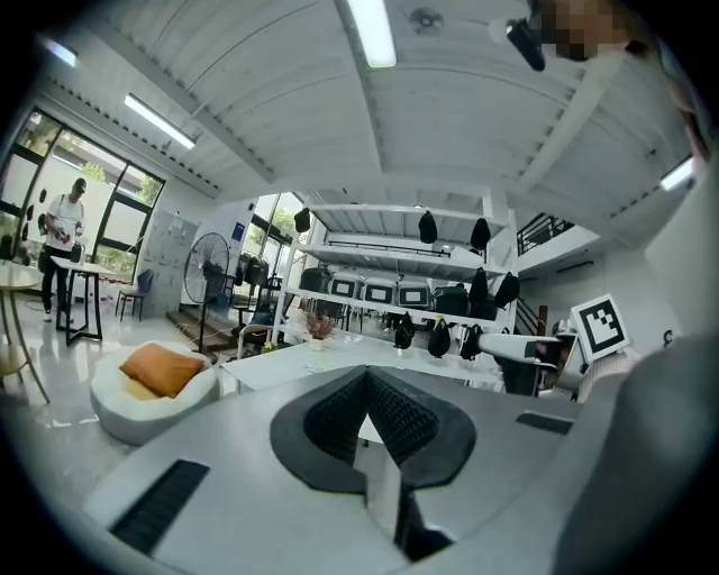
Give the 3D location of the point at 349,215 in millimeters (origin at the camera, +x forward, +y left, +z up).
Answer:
(1657, 132, 719)

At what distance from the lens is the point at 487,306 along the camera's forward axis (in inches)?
48.92

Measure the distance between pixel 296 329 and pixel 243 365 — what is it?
0.857 metres

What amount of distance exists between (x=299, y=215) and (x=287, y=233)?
16.440 ft

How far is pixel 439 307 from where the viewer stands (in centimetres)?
128.7

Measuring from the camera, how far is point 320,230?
18.963 ft

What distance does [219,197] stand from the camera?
2.993 meters

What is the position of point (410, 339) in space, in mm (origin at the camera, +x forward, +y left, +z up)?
(1163, -344, -394)

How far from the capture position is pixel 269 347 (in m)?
1.154

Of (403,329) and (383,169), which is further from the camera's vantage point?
(383,169)

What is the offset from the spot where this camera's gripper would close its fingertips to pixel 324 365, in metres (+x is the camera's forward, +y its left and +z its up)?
(0.715, 0.210, -0.368)

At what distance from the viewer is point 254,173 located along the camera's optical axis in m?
2.453

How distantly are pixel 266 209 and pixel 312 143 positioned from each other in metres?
3.983

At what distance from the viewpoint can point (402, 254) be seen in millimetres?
1294

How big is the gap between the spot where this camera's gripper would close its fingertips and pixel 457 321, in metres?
1.229

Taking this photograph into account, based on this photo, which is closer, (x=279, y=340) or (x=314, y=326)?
(x=314, y=326)

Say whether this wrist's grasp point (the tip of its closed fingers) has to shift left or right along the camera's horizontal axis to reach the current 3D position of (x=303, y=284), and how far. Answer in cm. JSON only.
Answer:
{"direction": "left", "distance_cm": 60.0}

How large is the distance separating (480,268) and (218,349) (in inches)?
118.02

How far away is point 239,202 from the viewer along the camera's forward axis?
3694 millimetres

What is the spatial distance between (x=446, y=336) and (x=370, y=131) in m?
1.999

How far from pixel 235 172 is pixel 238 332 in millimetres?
2952

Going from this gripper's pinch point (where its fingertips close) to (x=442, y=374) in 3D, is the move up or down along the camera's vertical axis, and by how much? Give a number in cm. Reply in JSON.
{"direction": "down", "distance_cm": 55.6}

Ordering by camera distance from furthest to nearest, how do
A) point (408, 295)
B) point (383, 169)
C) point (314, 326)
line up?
point (383, 169), point (408, 295), point (314, 326)

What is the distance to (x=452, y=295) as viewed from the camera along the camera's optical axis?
4.213 ft

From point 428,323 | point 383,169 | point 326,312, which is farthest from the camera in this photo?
point 428,323

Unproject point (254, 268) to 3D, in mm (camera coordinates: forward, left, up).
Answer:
(4166, 2961, 442)

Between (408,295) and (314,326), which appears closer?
(314,326)
